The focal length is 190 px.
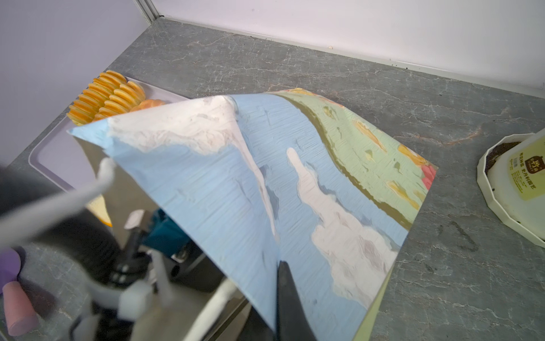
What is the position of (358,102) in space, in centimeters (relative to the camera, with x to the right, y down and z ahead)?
(16.8, -11.5, 38.7)

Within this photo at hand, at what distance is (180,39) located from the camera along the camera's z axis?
0.559 metres

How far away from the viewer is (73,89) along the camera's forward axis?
0.524 metres

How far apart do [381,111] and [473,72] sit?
20.6cm

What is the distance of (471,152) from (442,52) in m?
0.201

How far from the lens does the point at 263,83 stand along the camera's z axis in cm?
44.2

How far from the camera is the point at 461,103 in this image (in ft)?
1.177

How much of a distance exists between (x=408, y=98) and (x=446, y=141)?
100 millimetres

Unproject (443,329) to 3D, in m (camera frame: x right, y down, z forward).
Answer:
(0.207, 0.192, 0.236)

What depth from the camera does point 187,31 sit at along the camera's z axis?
1.878 ft

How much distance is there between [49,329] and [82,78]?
0.556m

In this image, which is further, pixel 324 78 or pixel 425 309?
pixel 324 78

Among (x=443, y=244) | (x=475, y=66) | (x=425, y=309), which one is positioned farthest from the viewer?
(x=475, y=66)

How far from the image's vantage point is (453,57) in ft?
1.252

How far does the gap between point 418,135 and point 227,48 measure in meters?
0.483

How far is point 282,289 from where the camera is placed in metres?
0.070

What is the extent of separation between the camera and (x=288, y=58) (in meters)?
0.465

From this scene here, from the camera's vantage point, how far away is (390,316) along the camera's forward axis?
0.247m

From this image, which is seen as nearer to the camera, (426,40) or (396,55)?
(426,40)

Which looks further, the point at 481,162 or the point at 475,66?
the point at 475,66

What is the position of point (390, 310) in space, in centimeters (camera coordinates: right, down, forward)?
(15.0, 18.0, 25.0)

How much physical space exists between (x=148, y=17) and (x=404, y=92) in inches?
31.37

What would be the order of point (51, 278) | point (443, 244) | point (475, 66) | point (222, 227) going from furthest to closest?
point (475, 66)
point (51, 278)
point (443, 244)
point (222, 227)
